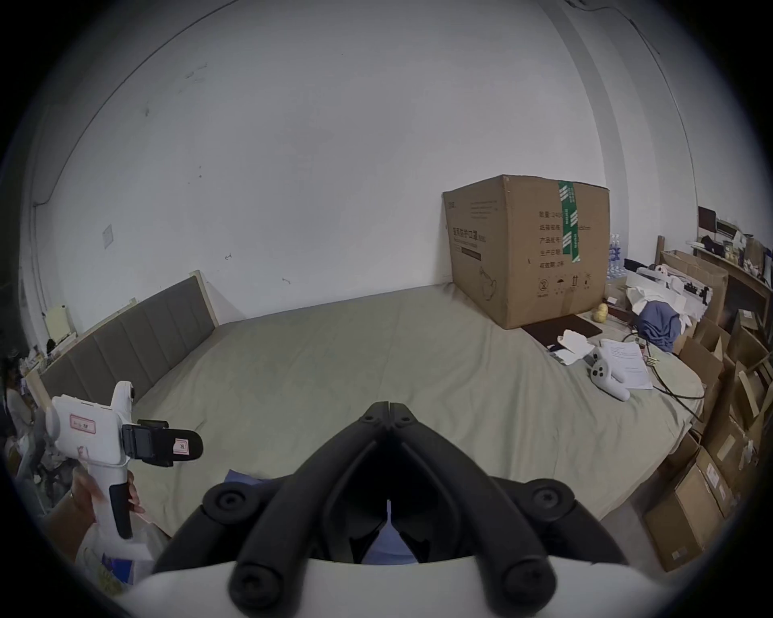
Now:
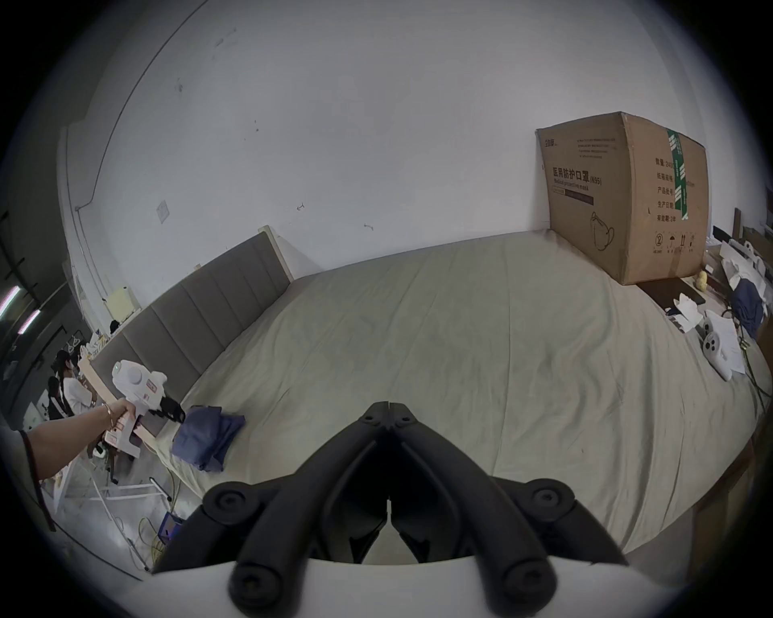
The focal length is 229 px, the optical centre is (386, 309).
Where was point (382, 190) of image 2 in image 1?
[300, 247]
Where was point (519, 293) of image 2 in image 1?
[401, 343]
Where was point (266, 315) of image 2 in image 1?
[191, 357]
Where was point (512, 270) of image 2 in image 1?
[402, 322]
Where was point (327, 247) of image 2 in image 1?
[249, 296]
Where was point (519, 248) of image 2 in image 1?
[415, 302]
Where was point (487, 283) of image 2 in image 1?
[376, 335]
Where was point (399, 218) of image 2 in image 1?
[314, 273]
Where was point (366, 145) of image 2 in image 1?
[290, 204]
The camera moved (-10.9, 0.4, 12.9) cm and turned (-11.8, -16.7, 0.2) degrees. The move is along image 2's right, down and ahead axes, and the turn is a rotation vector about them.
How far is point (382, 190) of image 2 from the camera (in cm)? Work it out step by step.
In image 1: (300, 247)
Lens distortion: too large to triangulate
Depth by eye ~ 101.0 cm
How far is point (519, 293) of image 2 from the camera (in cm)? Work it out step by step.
In image 1: (401, 343)
Lens distortion: too large to triangulate
Depth by eye ~ 56.6 cm
